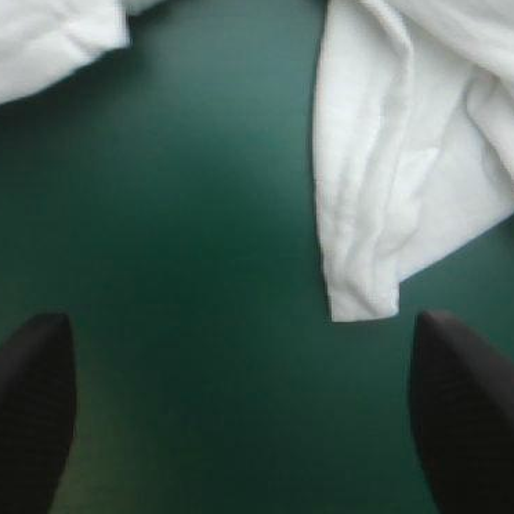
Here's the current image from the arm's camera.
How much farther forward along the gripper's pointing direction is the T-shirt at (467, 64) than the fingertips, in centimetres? 12.6
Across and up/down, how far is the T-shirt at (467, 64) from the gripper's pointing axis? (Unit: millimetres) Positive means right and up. 75, 28
